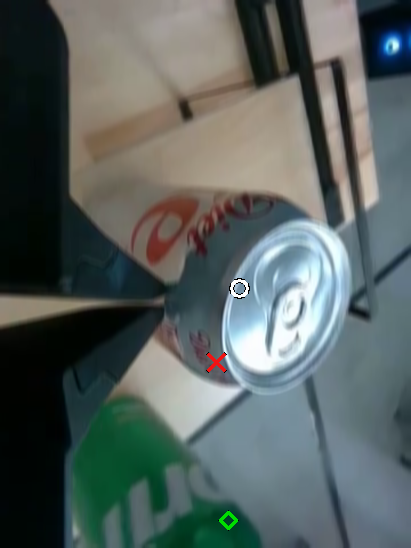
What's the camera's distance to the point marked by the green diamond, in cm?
14.5
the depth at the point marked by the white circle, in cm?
11.3
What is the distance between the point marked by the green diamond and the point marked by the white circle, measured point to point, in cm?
9.8
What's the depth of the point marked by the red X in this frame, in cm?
12.1
